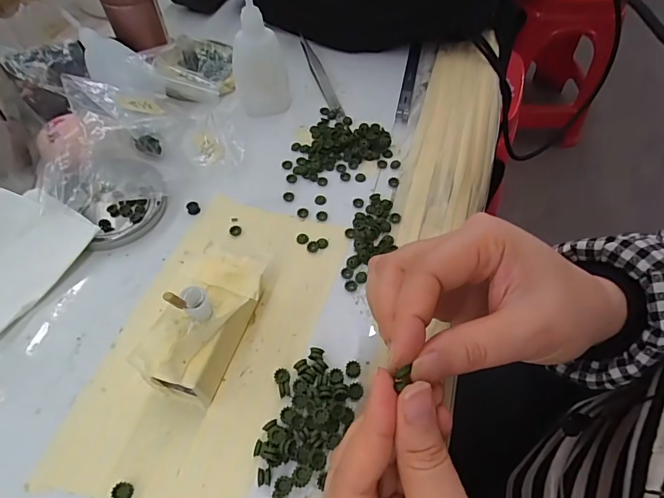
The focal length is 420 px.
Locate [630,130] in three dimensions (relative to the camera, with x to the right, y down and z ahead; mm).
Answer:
(1118, -443, 1542)

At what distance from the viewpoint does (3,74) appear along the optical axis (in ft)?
1.114

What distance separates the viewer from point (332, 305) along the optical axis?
0.272 meters

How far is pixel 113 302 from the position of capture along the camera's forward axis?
0.276 meters

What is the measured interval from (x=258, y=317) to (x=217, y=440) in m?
0.073

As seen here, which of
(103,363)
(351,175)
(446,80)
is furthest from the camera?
(446,80)

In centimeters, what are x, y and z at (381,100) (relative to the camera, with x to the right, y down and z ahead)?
(4.6, -13.3, 38.4)

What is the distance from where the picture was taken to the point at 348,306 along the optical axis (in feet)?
0.890

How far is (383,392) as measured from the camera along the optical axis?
0.160 metres

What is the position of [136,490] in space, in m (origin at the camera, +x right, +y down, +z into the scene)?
(-0.097, 0.121, 0.214)

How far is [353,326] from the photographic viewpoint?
26.4cm

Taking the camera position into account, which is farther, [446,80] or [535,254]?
[446,80]

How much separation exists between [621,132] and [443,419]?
5.891ft

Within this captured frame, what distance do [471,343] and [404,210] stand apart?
15.6cm

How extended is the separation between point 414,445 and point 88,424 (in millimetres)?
182

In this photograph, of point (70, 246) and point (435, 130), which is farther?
point (435, 130)

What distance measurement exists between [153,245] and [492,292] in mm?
226

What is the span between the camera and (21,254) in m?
0.281

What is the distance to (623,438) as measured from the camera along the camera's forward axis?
25.7cm

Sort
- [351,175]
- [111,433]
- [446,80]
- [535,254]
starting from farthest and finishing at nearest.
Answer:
[446,80] > [351,175] > [111,433] > [535,254]

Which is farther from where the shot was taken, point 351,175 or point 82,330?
point 351,175

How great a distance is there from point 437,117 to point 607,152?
160.3 cm

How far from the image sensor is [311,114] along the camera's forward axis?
0.375 m
